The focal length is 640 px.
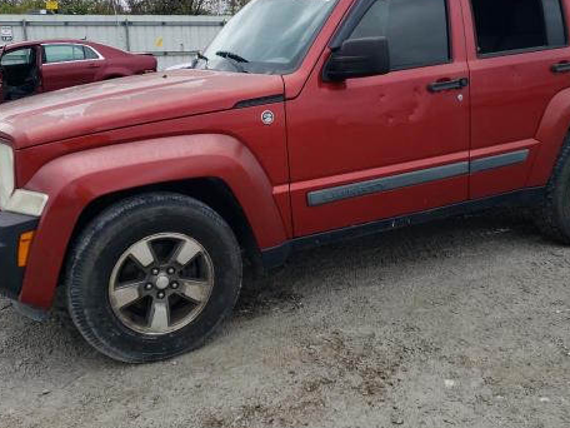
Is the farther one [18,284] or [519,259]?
[519,259]

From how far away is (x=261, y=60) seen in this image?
372cm

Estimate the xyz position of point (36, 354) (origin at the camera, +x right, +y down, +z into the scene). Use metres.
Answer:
(-1.28, 0.73, 3.45)

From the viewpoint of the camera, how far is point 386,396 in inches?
113

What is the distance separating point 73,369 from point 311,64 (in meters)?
1.98

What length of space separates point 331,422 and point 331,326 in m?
0.88

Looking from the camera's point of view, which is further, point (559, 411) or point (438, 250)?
point (438, 250)

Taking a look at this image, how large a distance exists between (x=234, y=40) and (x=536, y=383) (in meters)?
2.74

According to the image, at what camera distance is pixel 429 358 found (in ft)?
10.3

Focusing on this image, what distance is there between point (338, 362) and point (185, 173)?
1182 mm

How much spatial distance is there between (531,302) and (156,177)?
2251mm

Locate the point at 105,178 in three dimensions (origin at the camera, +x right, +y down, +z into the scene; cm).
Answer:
(-81, -16, 298)

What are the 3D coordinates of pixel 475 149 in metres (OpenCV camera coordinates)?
(1.19, -0.40, 3.94)

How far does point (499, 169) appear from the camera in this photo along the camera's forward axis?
159 inches

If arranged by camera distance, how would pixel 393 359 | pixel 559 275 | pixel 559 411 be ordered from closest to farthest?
pixel 559 411 < pixel 393 359 < pixel 559 275

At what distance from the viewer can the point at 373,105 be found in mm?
3545

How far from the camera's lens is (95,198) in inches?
117

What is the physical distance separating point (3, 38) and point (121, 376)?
60.5ft

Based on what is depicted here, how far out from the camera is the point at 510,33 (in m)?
4.02

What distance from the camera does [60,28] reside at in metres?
19.3

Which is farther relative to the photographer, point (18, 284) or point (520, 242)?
point (520, 242)

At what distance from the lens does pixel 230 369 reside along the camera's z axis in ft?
10.4

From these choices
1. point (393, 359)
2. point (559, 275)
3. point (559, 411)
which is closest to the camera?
point (559, 411)
